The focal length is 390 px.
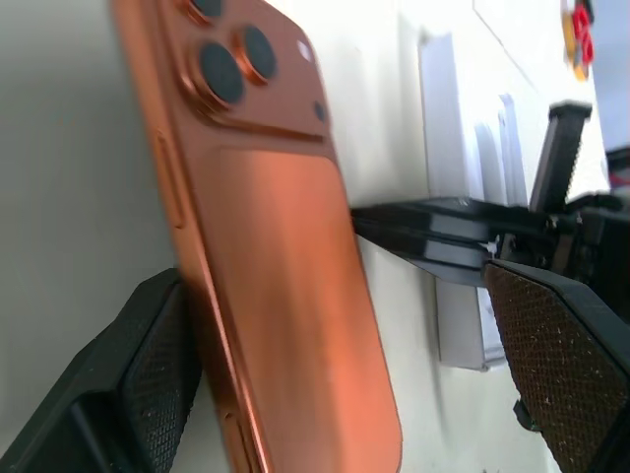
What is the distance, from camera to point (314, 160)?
0.117 m

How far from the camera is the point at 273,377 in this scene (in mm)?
85

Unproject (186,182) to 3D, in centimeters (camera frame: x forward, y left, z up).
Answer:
(7.6, 2.5, 1.1)

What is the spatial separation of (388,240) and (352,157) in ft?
0.132

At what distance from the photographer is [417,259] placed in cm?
14.2

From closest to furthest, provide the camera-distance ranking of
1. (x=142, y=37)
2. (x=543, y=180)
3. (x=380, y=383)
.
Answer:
(x=142, y=37) < (x=380, y=383) < (x=543, y=180)

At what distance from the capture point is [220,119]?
0.276 feet

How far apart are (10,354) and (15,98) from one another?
0.168 ft

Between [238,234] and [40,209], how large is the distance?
4.1 cm

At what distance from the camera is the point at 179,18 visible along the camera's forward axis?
8.0 centimetres

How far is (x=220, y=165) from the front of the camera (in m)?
0.083

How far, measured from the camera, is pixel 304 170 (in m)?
0.113

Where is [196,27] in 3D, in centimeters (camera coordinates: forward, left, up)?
(8.3, 2.6, 4.6)

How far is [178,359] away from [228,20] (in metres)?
0.078

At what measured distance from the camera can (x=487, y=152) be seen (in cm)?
25.3

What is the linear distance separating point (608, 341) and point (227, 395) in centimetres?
6.8

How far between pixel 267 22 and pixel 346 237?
0.067 meters

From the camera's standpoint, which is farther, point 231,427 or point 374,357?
point 374,357

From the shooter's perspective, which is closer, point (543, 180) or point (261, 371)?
point (261, 371)

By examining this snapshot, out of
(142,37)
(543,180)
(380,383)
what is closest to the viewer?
(142,37)

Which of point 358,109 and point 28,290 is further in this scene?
point 358,109

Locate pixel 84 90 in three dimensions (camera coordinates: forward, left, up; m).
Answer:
(0.087, 0.053, 0.034)

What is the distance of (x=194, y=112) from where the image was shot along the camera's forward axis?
7.9 cm
